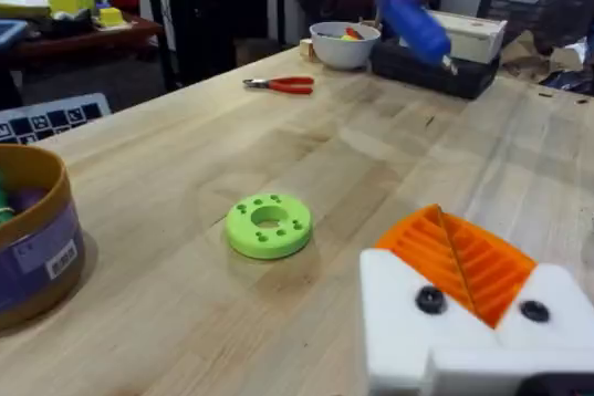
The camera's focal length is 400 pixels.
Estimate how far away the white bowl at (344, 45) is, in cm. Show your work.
Physical size ≈ 12.5 cm
Edge pixels: (313, 45), (373, 45)
Apparent size = 373 − 313 = 60 px
Distance = focal length × physical size / apparent size = 400 × 12.5 / 60 = 83.3 cm
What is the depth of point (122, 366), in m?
0.299
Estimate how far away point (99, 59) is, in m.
3.457
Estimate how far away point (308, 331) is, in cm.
33.5
